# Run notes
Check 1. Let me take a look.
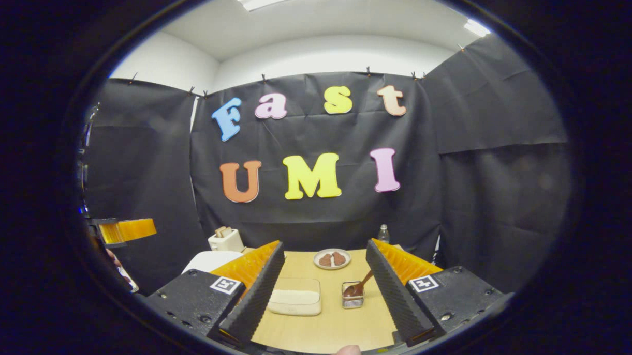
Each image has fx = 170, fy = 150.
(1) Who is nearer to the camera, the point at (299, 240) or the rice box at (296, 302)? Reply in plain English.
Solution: Between the point at (299, 240) and the rice box at (296, 302), the one more in the foreground is the rice box at (296, 302).
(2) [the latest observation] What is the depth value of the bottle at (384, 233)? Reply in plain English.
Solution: The estimated depth of the bottle at (384, 233) from the camera is 72.2 centimetres.
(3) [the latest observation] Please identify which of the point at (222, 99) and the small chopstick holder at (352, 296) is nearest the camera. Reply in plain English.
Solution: The nearer to the camera, of the point at (222, 99) and the small chopstick holder at (352, 296), is the small chopstick holder at (352, 296).
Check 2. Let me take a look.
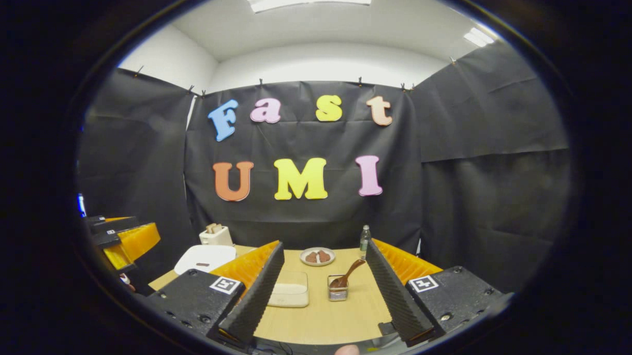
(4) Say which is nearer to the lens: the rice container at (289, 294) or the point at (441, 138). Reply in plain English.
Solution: Comparing how far the rice container at (289, 294) and the point at (441, 138) are from the camera, the nearer is the rice container at (289, 294).
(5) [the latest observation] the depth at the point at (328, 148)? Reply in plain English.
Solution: The point at (328, 148) sits 118.1 centimetres from the camera.
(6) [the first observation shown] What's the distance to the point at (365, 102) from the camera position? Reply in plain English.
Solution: Looking through the camera, the point at (365, 102) is about 109.1 centimetres away.
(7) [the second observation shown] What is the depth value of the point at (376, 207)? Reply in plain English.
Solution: The point at (376, 207) sits 110.2 centimetres from the camera.
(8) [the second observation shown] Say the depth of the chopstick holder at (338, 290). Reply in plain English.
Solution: The chopstick holder at (338, 290) lies at roughly 45.7 centimetres from the camera.
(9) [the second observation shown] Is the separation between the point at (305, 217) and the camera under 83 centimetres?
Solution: no
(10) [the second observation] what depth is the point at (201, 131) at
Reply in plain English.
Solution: The point at (201, 131) is at a depth of 100.5 centimetres.
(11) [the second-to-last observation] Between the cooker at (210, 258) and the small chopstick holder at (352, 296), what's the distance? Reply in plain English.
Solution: The cooker at (210, 258) and the small chopstick holder at (352, 296) sit about 57.0 centimetres from each other.
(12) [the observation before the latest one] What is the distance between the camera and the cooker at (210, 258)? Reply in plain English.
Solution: Relative to the camera, the cooker at (210, 258) sits at a depth of 50.4 centimetres.
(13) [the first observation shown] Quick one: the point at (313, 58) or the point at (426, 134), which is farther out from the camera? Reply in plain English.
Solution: Of the point at (426, 134) and the point at (313, 58), the more remote from the camera is the point at (313, 58).
